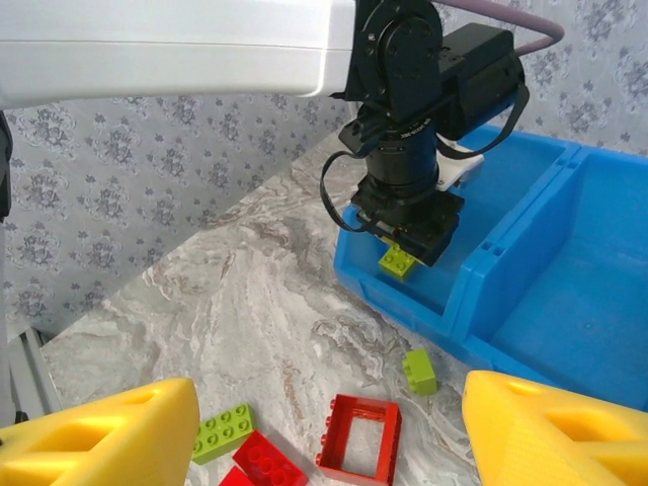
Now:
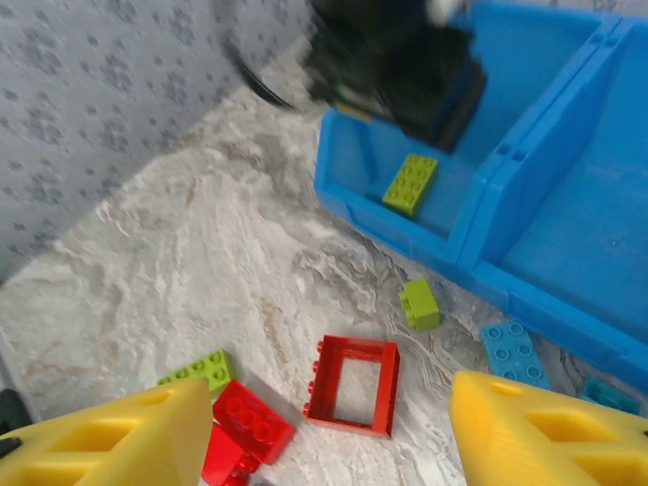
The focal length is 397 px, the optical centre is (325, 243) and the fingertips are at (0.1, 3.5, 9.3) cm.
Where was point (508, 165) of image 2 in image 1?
[489, 258]
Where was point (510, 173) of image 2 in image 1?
[491, 265]
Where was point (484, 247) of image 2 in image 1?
[472, 324]
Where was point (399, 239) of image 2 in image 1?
[403, 314]
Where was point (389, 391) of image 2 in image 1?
[391, 446]
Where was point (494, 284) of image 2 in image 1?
[481, 355]
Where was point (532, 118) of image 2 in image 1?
[509, 222]
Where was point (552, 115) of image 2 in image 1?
[525, 220]
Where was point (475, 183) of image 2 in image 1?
[463, 271]
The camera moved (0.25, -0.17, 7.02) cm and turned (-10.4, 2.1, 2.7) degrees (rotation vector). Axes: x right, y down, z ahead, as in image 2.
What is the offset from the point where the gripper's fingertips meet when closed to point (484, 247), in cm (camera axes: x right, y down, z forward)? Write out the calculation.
In image 1: (472, 324)
Lens distortion: small
With the camera's turn undone = (472, 324) rotated by (10.4, -2.1, -2.7) degrees = (455, 244)
Disparity in x = 455 − 484 = -29 px
Pixels from centre = 455 − 325 = 130 px
Depth = (focal length × move right − pixels from centre × move ahead) ÷ disparity = (397 × 0.25 − 130 × 7.02) ÷ (-29) = (99.25 − 912.6) ÷ (-29) = -813.35 ÷ (-29) = 28.0 cm
Right of the camera = (x − centre x) × depth ÷ focal length = (484 − 325) × 28.0 ÷ 397 = 11.2 cm
Down from the camera = (y − centre y) × depth ÷ focal length = (247 − 243) × 28.0 ÷ 397 = 0.3 cm
Offset = (right, down, depth) − fingertips = (11.2, 0.3, 28.0) − (0.1, 3.5, 9.3) = (11.1, -3.2, 18.7) cm
If I closed now, would that point be between the fingertips? no
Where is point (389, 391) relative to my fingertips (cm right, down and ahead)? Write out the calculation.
In image 1: (391, 446)
Lens distortion: small
With the camera's turn undone = (391, 446) rotated by (10.4, -2.1, -2.7) degrees = (379, 359)
Disparity in y = 359 − 391 = -32 px
Pixels from centre = 359 − 243 = 116 px
Depth = (focal length × move down − pixels from centre × move ahead) ÷ disparity = (397 × (-0.17) − 116 × 7.02) ÷ (-32) = (-67.49 − 814.32) ÷ (-32) = -881.81 ÷ (-32) = 27.6 cm
Right of the camera = (x − centre x) × depth ÷ focal length = (389 − 325) × 27.6 ÷ 397 = 4.4 cm
Down from the camera = (y − centre y) × depth ÷ focal length = (391 − 243) × 27.6 ÷ 397 = 10.3 cm
Offset = (right, down, depth) − fingertips = (4.4, 10.3, 27.6) − (0.1, 3.5, 9.3) = (4.3, 6.8, 18.3) cm
If I closed now, would that point be between the fingertips? no
